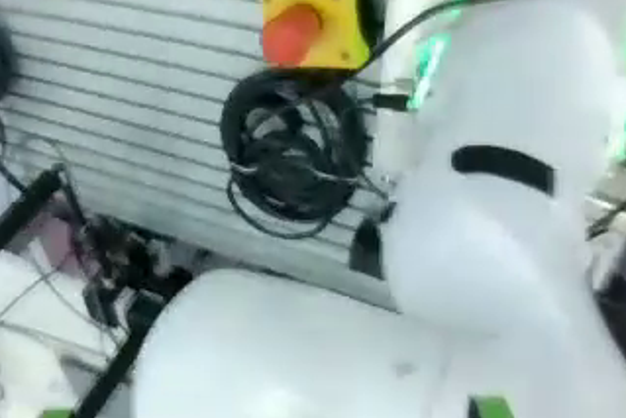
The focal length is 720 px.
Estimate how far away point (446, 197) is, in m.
0.359
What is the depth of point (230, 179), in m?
0.712
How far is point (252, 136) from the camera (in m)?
0.680
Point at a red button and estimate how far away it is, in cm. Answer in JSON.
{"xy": [291, 34], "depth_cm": 49.8}
